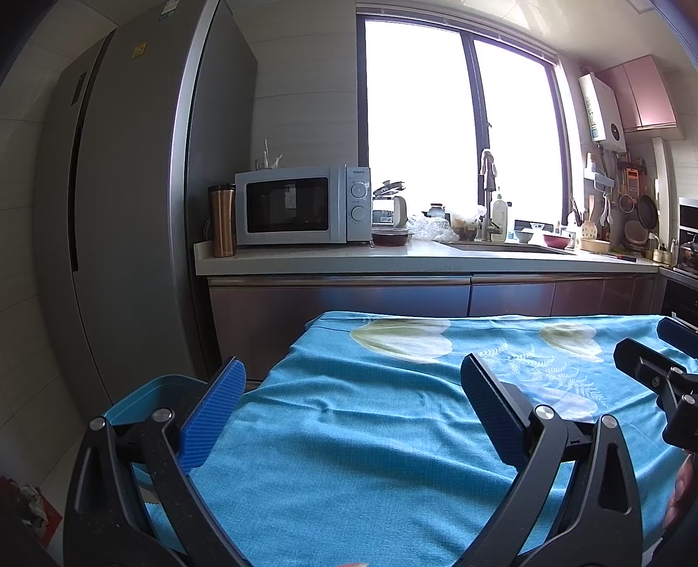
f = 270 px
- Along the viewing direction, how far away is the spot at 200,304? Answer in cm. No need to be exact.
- The camera is separated from the spot at 200,304 by 63 centimetres.
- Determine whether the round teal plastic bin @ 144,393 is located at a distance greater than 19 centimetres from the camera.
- yes
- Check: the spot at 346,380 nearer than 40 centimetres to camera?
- yes
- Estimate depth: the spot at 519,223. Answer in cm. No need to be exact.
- The depth of the spot at 519,223 is 119 centimetres.
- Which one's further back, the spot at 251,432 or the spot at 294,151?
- Of the spot at 251,432 and the spot at 294,151, the one sitting further away is the spot at 294,151.
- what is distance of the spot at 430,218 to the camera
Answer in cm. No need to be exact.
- The depth of the spot at 430,218 is 105 centimetres.
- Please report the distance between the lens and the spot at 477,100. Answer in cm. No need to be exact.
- In this image, the depth of the spot at 477,100 is roughly 108 centimetres.
